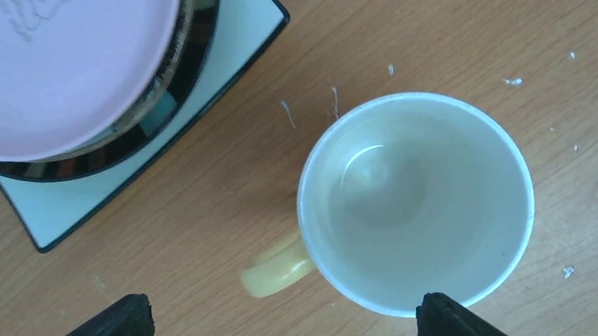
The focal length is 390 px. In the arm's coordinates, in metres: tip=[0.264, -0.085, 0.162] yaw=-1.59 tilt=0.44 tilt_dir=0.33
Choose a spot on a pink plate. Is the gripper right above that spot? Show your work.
Pink plate: pixel (66, 17)
Spot straight below the gripper: (306, 260)
Error right in the image ≈ -0.145 m
Error up in the image ≈ 0.124 m
Image right, in the arm's axes = (cos(yaw), sin(yaw)) = (cos(-1.59), sin(-1.59)) = (-0.019, -1.000)
Image up, in the arm's axes = (-sin(yaw), cos(yaw)) = (1.000, -0.019)
Move = error right × image right + error up × image up = -0.145 × (-0.019, -1.000) + 0.124 × (1.000, -0.019) = (0.127, 0.143) m
New position = tip + move = (0.264, -0.085) + (0.127, 0.143) = (0.391, 0.058) m
Length of the move = √(0.127² + 0.143²) = 0.191 m
Lined up (within 0.02 m)? 0.191 ≥ 0.02, so no
